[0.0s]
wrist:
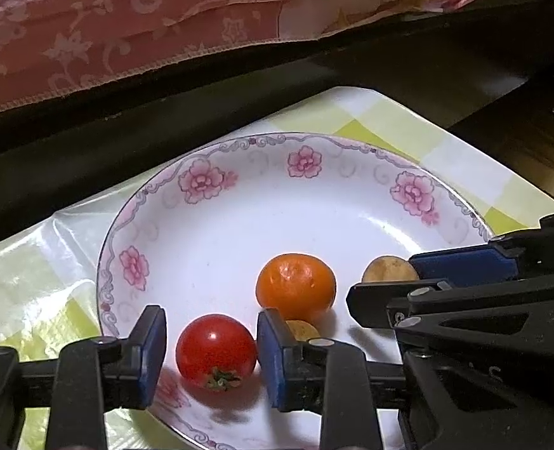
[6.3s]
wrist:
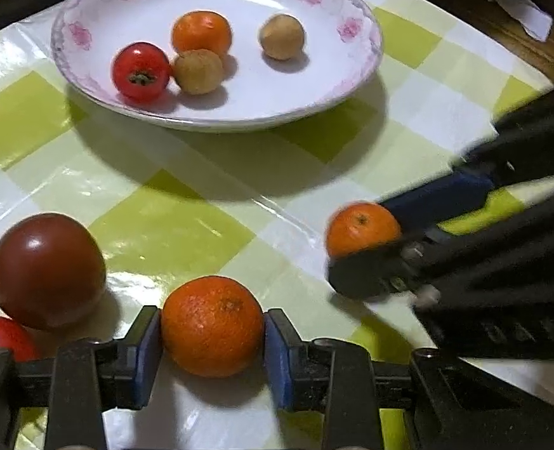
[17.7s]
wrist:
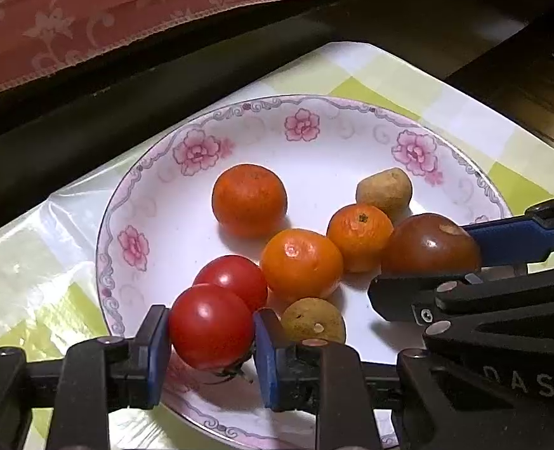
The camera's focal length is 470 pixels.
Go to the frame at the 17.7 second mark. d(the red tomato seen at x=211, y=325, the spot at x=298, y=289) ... 5.5 centimeters
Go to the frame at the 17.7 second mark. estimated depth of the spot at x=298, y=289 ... 18.3 centimeters
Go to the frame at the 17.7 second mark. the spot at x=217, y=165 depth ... 23.8 centimeters
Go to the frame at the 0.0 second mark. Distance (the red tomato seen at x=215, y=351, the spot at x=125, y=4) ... 18.3 centimeters
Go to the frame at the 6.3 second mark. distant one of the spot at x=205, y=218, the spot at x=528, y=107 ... the spot at x=205, y=218
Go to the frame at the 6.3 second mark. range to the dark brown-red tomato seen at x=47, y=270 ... 14.0 centimeters
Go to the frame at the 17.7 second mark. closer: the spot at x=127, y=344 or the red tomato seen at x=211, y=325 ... the spot at x=127, y=344
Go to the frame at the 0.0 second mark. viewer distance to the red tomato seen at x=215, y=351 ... 16.0 centimeters
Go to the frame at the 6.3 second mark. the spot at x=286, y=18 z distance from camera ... 24.9 centimeters
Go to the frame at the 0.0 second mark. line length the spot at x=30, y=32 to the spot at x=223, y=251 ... 14.6 centimeters
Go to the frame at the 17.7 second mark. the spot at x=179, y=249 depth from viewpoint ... 21.0 centimeters
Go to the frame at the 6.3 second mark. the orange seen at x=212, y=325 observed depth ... 13.5 centimeters
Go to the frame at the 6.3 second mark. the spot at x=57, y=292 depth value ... 14.2 centimeters
